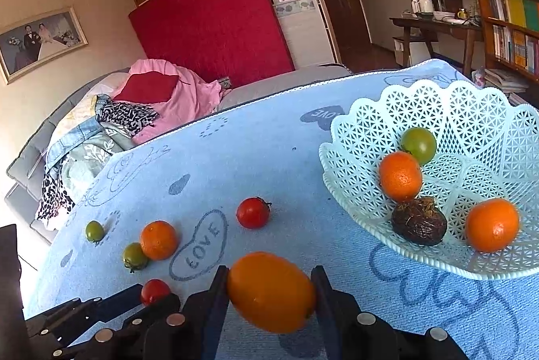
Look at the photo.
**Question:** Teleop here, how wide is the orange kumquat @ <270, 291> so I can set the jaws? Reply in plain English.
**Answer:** For the orange kumquat @ <270, 291>, the width is 4.2cm.

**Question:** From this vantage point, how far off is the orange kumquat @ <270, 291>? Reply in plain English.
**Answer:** The camera sees the orange kumquat @ <270, 291> at a depth of 10.0cm.

